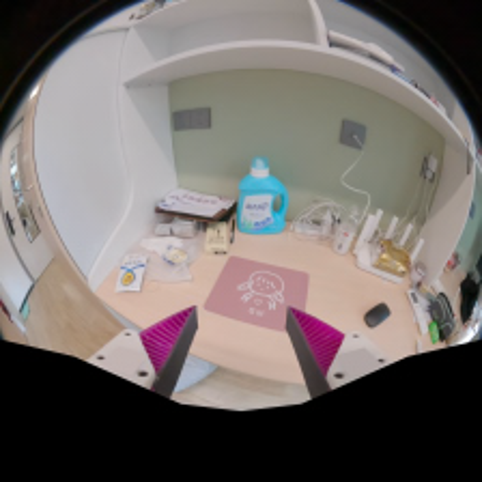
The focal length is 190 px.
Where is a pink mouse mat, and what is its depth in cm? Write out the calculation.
Position in the image: (254, 293)
Endpoints: (215, 282), (305, 305)
Apparent size = √((305 − 215)² + (305 − 282)²) = 93 px
Real size ≈ 26.2 cm
Depth = focal length × real size / apparent size = 190 × 26.2 / 93 = 53.5 cm
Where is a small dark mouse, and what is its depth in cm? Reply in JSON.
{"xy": [377, 315], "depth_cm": 39.7}
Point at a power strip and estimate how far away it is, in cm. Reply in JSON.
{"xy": [343, 239], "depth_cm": 57.5}
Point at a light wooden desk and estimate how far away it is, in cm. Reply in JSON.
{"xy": [237, 358], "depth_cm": 36.7}
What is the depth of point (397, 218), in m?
0.499
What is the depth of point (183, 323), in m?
0.123
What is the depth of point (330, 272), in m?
0.561
